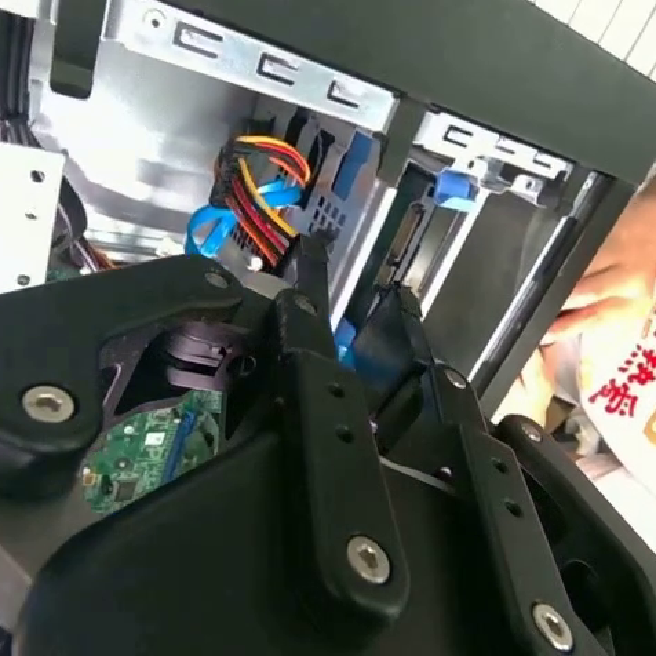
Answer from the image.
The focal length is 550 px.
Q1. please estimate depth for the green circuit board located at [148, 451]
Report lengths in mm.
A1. ~410 millimetres

